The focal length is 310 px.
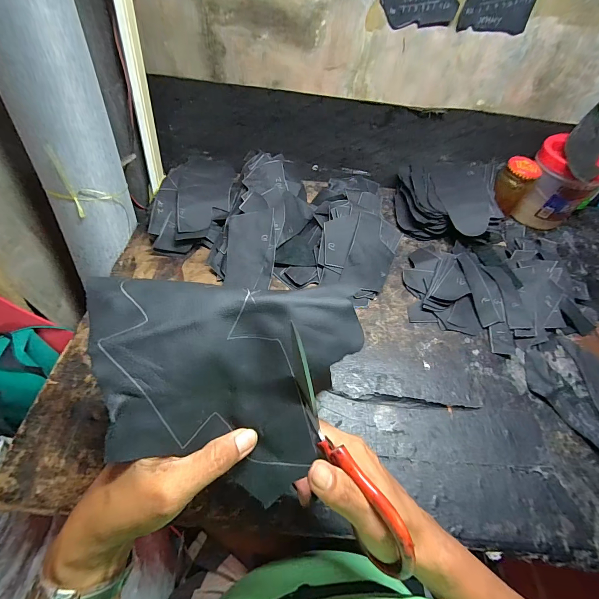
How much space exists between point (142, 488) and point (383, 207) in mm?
616

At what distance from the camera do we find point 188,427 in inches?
7.53

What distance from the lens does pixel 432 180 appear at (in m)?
0.602

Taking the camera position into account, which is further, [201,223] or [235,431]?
[201,223]

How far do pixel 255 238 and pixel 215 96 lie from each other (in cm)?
35.3

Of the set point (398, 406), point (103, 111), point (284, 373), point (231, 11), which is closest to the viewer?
point (284, 373)

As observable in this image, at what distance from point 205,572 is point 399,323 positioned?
39.4 centimetres

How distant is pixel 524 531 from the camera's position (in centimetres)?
33.0

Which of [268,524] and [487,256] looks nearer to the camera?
[268,524]

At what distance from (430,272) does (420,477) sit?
30.4 centimetres

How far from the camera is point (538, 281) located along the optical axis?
0.487 meters

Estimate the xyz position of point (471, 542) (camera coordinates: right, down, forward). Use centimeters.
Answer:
(18.2, 25.6, 32.1)

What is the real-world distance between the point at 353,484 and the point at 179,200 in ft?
1.621

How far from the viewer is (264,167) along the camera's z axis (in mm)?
554

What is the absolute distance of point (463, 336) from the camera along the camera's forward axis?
46.9 cm

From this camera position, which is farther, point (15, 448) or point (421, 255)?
point (421, 255)

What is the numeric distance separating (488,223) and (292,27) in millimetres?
474

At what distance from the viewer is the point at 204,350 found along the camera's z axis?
0.190 m

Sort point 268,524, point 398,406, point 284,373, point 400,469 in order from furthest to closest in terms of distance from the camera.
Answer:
point 398,406 → point 400,469 → point 268,524 → point 284,373

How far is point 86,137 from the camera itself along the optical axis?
0.435 m

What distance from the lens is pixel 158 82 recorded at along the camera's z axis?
609 mm

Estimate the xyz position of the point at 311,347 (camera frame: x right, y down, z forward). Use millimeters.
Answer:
(9, 32, 206)

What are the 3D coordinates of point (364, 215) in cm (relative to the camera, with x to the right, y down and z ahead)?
(10.9, -14.0, 51.2)
